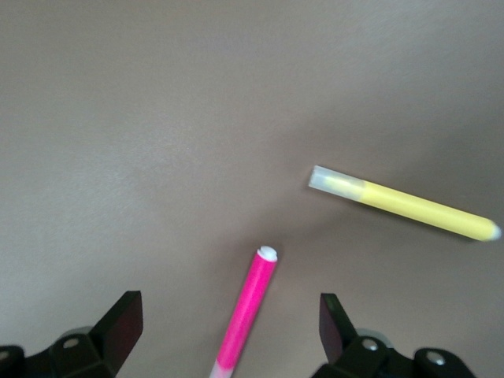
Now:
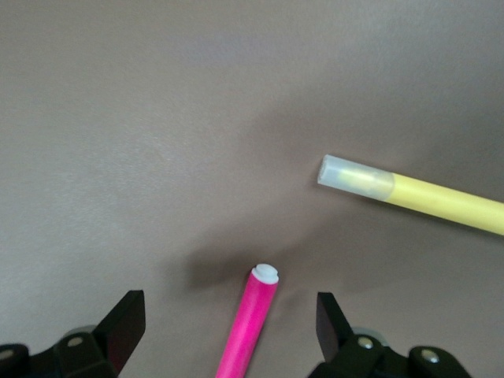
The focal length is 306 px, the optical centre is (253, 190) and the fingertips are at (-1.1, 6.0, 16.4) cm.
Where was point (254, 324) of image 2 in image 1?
[255, 300]
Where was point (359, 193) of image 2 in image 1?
[339, 194]
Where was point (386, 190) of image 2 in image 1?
[358, 193]
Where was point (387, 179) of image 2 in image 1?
[360, 185]
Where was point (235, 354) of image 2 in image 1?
[236, 331]
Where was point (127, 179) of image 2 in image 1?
[164, 179]
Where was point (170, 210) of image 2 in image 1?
[196, 203]
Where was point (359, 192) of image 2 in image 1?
[339, 194]
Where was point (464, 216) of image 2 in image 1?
[419, 215]
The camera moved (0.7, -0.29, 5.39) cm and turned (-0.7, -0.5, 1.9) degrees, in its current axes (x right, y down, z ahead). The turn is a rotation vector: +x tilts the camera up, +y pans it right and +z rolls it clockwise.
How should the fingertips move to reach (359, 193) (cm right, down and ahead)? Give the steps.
Same point in image 1: (339, 194)
Lens distortion: small
With the camera's turn undone = (339, 194) rotated by (0.7, 0.5, -1.9) degrees = (342, 187)
Shift in x = 342 - 359 = -17 px
Pixels from centre = 342 - 253 = 89 px
Depth = (focal length * move right - pixels from centre * move ahead) / shift = (306 * 0.7 - 89 * 5.39) / (-17) = (214.2 - 479.71) / (-17) = -265.51 / (-17) = 15.6 cm
Right of the camera = (x - centre x) * depth / focal length = (359 - 253) * 15.6 / 306 = 5.4 cm
Down from the camera = (y - centre y) * depth / focal length = (193 - 190) * 15.6 / 306 = 0.2 cm
From the fingertips = (right, down, depth) - fingertips = (5.4, 0.2, 15.6) - (-1.1, 6.0, 16.4) = (6.5, -5.8, -0.8) cm
Is that point where the fingertips would close? no
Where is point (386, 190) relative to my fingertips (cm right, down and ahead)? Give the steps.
Same point in image 1: (358, 193)
Lens distortion: small
With the camera's turn undone = (358, 193) rotated by (0.7, 0.5, -1.9) degrees = (361, 186)
Shift in x = 361 - 386 = -25 px
Pixels from centre = 361 - 253 = 108 px
Depth = (focal length * move right - pixels from centre * move ahead) / shift = (306 * 0.7 - 108 * 5.39) / (-25) = (214.2 - 582.12) / (-25) = -367.92 / (-25) = 14.7 cm
Right of the camera = (x - centre x) * depth / focal length = (386 - 253) * 14.7 / 306 = 6.4 cm
Down from the camera = (y - centre y) * depth / focal length = (190 - 190) * 14.7 / 306 = 0.0 cm
From the fingertips = (right, down, depth) - fingertips = (6.4, 0.0, 14.7) - (-1.1, 6.0, 16.4) = (7.5, -6.0, -1.7) cm
Is that point where the fingertips would close? no
